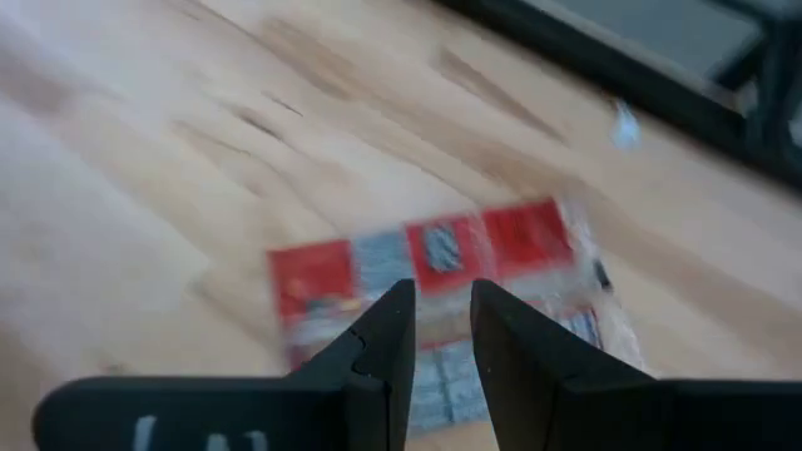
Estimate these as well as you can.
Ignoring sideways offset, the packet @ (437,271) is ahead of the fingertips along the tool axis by 0.089 meters.
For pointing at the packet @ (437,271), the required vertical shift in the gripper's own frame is down.
